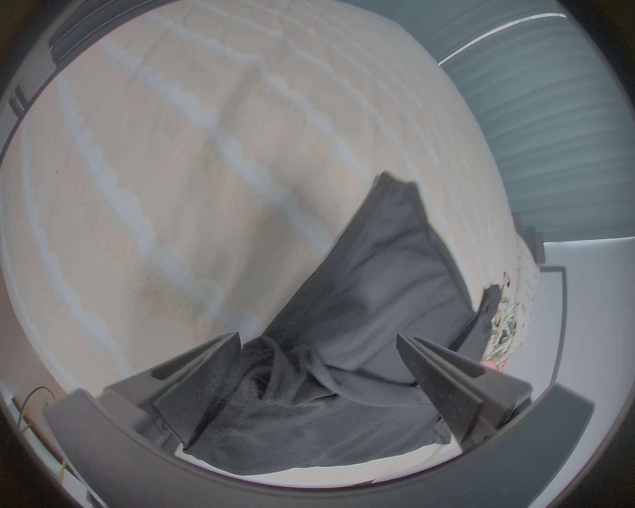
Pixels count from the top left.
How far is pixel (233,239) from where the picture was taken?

Roughly 0.10m from the viewpoint.

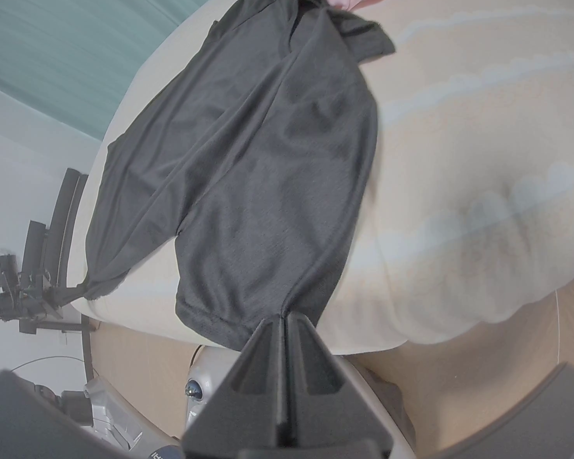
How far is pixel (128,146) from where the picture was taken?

Roughly 0.31m from the viewpoint.

